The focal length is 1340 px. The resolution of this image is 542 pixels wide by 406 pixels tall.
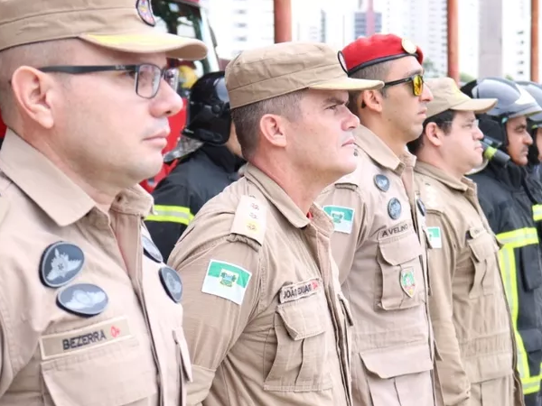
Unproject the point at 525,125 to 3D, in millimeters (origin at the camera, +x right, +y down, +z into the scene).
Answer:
(1265, -384, 6690)

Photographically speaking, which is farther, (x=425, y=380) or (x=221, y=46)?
(x=221, y=46)

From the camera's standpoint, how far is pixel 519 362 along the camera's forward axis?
601cm

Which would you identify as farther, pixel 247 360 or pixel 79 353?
pixel 247 360

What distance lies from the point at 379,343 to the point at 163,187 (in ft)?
4.73

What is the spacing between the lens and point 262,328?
3.23 m

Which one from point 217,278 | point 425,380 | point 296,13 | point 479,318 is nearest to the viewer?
point 217,278

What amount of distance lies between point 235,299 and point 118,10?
1.00m

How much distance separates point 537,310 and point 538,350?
21 centimetres

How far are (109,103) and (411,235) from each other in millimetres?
2225

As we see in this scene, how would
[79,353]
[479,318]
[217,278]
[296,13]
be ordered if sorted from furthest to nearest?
[296,13] > [479,318] > [217,278] > [79,353]

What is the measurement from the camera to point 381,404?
4.11 meters

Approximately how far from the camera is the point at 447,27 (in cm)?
1364

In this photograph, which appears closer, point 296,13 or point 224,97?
point 224,97

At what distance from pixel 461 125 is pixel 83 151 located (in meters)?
3.28

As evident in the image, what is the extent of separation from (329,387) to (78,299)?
1.22 metres

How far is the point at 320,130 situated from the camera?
353 cm

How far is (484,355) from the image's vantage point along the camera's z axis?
17.3 ft

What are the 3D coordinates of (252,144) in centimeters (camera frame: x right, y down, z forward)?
(-5, -15, 356)

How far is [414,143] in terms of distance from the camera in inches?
214

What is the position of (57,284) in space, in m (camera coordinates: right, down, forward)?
(-0.34, 0.13, 2.15)

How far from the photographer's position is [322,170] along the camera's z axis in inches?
138

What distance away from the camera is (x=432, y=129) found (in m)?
5.38
